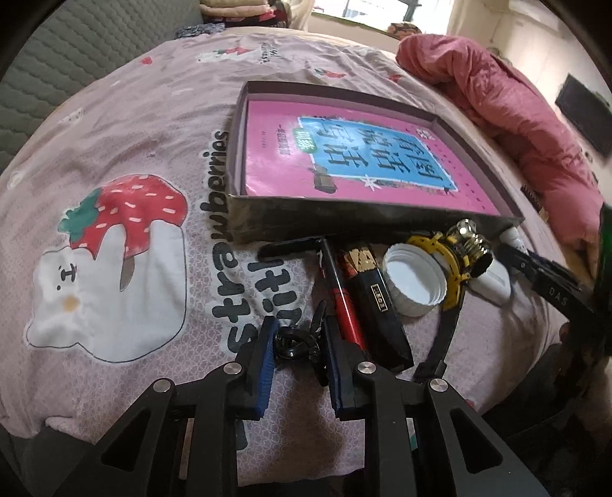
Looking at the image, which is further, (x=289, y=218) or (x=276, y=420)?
(x=289, y=218)

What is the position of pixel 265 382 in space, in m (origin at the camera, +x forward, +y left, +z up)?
(0.077, 0.013, -0.043)

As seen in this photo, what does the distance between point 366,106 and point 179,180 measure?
271 mm

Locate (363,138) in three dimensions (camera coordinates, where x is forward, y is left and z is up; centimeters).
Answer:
(23.1, -6.8, 13.8)

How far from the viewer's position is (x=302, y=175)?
0.582 ft

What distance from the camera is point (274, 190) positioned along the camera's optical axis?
16.2cm

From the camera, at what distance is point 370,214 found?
0.138 metres

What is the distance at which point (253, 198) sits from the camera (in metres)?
0.117

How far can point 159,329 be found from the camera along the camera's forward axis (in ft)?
0.347

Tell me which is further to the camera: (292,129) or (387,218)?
(292,129)

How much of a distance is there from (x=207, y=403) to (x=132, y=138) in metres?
0.253

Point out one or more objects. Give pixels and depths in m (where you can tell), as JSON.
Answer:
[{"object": "red quilt", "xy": [516, 114]}, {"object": "white case", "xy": [495, 281], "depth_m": 0.155}, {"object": "red pen-like stick", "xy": [344, 301], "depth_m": 0.124}, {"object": "yellow-rimmed brass fitting", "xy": [464, 249], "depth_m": 0.138}, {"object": "pink strawberry-print bedspread", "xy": [134, 161], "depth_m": 0.165}, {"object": "shallow dark box", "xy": [367, 220], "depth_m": 0.142}]

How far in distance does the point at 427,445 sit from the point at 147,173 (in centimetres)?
24.0

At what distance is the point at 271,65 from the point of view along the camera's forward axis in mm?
349

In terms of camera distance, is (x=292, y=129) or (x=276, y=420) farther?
(x=292, y=129)

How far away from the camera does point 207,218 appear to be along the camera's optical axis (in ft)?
0.473

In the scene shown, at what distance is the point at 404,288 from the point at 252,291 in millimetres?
95

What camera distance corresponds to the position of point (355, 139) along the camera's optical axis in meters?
0.225
